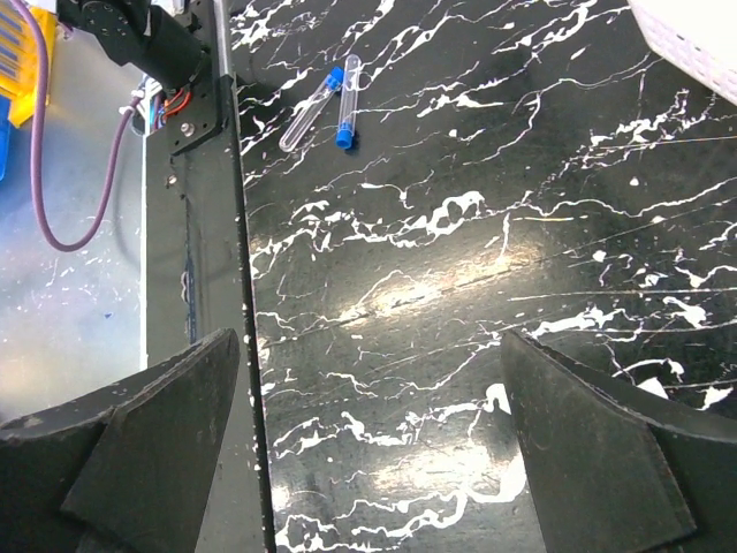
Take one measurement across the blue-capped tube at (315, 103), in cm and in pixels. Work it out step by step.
Physical span ≈ 8.6 cm
Edges: (281, 149), (341, 69)
Apparent span = √((341 - 281)² + (149 - 69)²) = 100 px
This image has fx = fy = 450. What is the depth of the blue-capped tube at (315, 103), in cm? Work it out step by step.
Distance from the camera = focal length · physical span / apparent span = 450 · 8.6 / 100 = 38.7 cm
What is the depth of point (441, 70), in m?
0.348
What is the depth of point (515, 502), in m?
0.252
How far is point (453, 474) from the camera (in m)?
0.271
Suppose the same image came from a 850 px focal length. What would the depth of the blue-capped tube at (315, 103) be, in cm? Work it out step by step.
Distance from the camera = focal length · physical span / apparent span = 850 · 8.6 / 100 = 73.1 cm
